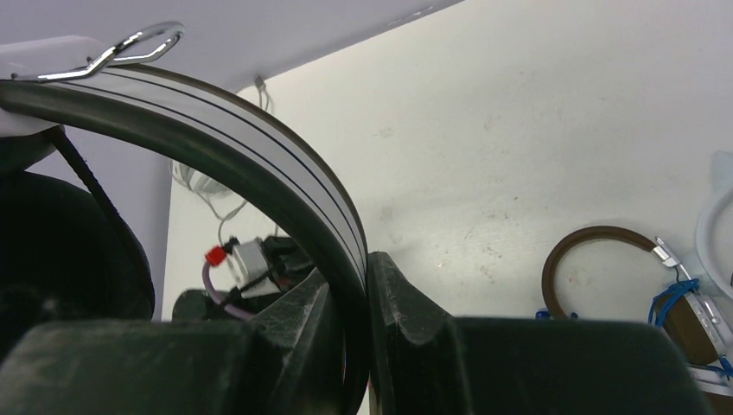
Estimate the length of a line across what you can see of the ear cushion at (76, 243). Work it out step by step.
Physical size ≈ 4.0 cm
Endpoints: (60, 300), (91, 196)
Size in the image = sqrt((91 - 60)^2 + (300 - 196)^2) = 109 px
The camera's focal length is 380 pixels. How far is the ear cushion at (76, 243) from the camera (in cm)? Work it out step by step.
Distance = focal length * physical size / size in the image = 380 * 4.0 / 109 = 13.9 cm
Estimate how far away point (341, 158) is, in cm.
70.7
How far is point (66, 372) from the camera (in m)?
0.03
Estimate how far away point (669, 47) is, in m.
0.49
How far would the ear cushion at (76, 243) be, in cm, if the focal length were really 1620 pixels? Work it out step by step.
Distance = focal length * physical size / size in the image = 1620 * 4.0 / 109 = 59.4 cm
